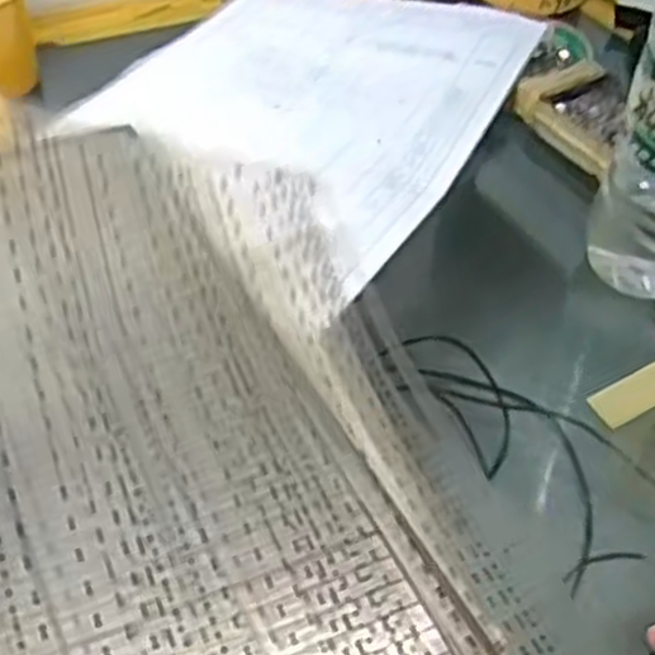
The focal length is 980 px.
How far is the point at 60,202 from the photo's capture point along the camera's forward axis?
14.92 inches

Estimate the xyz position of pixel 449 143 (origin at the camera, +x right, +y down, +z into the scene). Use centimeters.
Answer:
(7.0, -10.2, 57.4)

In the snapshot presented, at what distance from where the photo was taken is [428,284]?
110.5 cm

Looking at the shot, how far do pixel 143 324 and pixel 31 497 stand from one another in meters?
0.09

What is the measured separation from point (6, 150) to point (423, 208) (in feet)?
0.79

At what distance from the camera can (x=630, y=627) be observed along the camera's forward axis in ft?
1.82

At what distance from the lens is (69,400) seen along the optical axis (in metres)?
0.34

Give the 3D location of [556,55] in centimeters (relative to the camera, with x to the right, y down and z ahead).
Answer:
(15.0, -17.4, 66.0)

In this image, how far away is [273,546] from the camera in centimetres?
35.0

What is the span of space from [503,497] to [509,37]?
0.29 meters

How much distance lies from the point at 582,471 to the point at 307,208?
0.28 meters

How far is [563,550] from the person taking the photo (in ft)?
1.93

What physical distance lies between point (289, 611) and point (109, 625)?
0.06 m

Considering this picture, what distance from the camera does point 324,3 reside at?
69.4cm

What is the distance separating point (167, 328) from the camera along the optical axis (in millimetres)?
383

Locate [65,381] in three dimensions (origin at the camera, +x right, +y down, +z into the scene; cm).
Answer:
(-9.0, 2.0, 34.3)

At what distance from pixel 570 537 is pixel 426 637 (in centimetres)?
28.2

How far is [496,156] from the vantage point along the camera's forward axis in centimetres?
92.0
